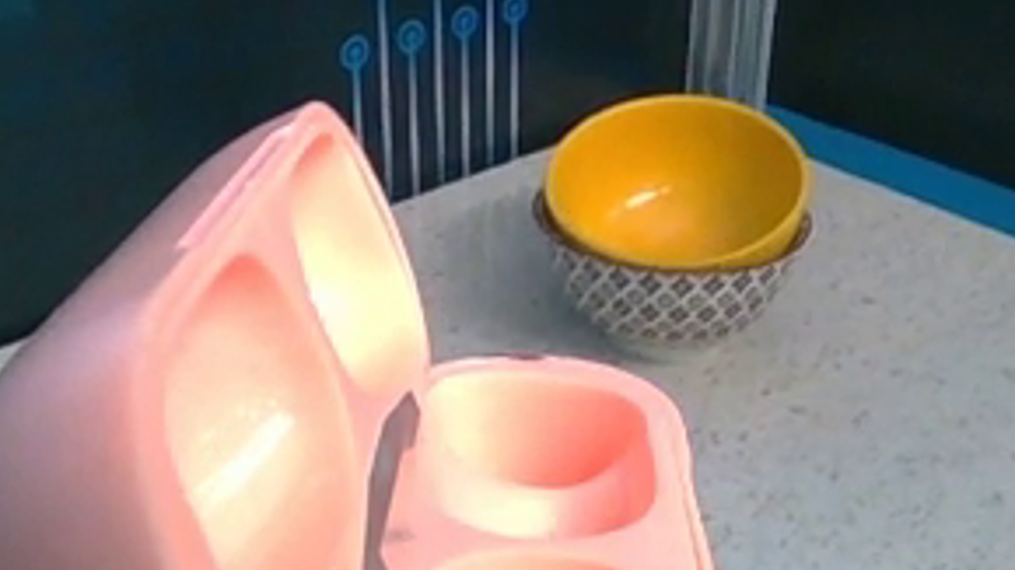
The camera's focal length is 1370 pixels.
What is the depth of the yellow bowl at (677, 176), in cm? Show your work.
True span ≈ 11.2 cm
Edge pixels: (547, 181), (810, 181)
Span in the image = 810 - 547 = 263 px
Depth = focal length · true span / span in the image = 1370 · 11.2 / 263 = 58.3 cm
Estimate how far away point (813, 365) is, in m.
0.593
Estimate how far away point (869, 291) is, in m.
0.651
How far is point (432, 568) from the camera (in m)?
0.074
